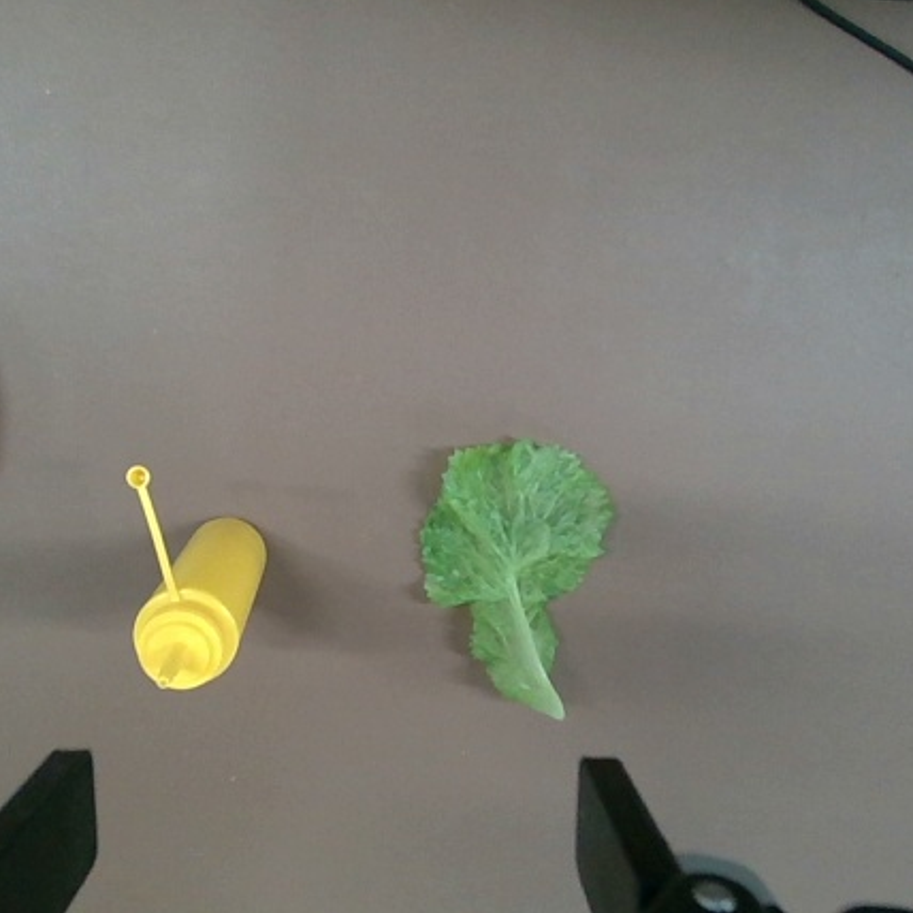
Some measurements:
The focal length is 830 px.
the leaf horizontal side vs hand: right
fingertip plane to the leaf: 33.4 cm
